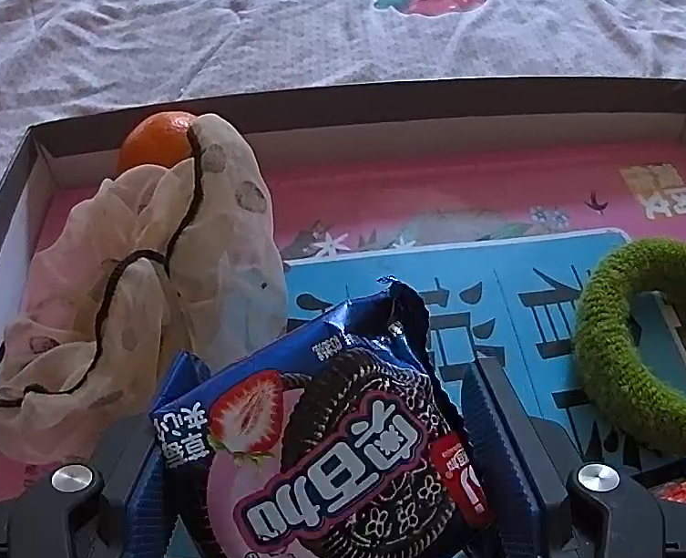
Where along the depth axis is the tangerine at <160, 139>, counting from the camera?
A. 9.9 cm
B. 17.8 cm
B
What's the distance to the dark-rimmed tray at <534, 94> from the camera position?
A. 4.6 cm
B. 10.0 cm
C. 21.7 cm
C
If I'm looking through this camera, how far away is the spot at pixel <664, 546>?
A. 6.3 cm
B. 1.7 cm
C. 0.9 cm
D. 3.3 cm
A
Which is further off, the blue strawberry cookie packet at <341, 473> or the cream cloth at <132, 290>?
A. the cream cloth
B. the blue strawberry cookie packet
A
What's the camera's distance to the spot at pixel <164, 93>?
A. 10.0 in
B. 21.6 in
A
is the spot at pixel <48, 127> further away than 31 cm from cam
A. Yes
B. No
B
